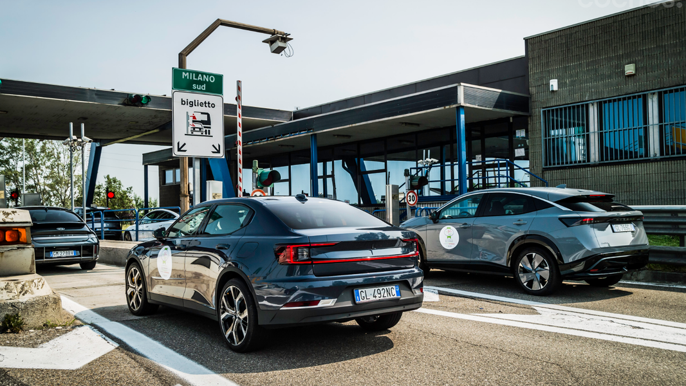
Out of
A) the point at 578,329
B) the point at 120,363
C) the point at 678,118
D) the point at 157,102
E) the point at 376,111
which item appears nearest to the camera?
the point at 120,363

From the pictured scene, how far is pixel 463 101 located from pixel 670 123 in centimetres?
537

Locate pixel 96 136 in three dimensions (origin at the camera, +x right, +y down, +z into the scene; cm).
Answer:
(-1332, -304, 2943)

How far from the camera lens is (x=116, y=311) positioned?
23.4 ft

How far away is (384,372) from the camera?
4.29 metres

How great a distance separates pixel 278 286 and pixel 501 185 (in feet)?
47.0

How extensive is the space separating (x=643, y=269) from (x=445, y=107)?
783cm

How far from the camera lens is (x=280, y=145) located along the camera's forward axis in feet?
80.2

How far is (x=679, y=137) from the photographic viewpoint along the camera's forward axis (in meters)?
14.2

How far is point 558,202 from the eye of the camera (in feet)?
25.5

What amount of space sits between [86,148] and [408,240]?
31.1 metres

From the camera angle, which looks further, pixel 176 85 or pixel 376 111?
pixel 376 111

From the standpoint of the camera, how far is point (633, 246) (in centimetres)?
757

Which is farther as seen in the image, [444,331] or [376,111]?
[376,111]

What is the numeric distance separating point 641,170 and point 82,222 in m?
14.4

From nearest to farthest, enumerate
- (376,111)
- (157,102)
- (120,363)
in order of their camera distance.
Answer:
(120,363), (376,111), (157,102)

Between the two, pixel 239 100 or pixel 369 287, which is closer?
pixel 369 287

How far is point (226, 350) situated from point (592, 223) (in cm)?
512

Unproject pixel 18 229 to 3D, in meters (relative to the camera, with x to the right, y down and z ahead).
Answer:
(-3.75, 0.43, 6.29)

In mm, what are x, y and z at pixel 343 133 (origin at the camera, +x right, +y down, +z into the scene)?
(37, -2318, 21307)

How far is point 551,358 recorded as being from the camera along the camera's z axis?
457 cm

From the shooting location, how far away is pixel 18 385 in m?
4.03

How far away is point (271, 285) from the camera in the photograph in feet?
15.1
